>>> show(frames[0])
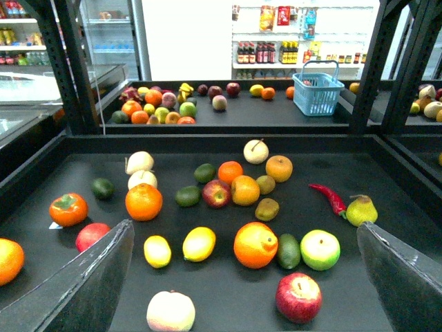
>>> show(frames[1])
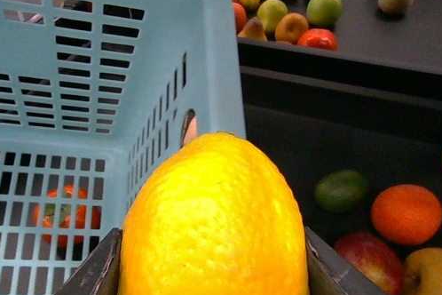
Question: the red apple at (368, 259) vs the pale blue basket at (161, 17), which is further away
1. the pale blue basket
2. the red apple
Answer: 2

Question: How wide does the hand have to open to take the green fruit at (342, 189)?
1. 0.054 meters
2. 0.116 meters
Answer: 1

